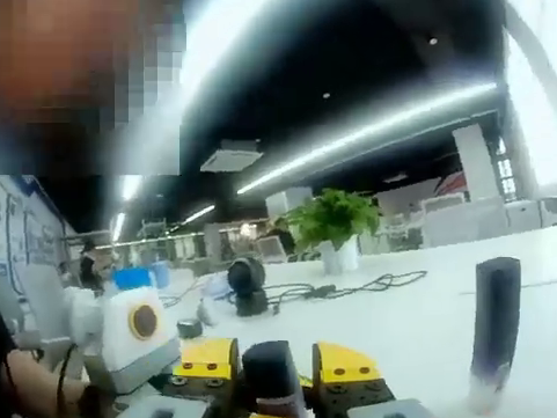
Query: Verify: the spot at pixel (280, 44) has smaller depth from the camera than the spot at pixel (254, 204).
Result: yes
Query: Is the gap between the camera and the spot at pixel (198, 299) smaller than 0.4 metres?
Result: no
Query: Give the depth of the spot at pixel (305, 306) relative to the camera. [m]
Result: I'd estimate 0.55 metres.
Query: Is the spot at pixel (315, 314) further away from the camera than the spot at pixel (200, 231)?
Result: no
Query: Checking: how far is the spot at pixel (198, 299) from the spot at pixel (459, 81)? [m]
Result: Close to 3.94 metres.
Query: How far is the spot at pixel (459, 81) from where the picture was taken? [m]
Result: The camera is 2.45 metres from the spot at pixel (459, 81).
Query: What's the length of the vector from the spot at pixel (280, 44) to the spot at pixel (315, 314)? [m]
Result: It comes to 2.35 metres.
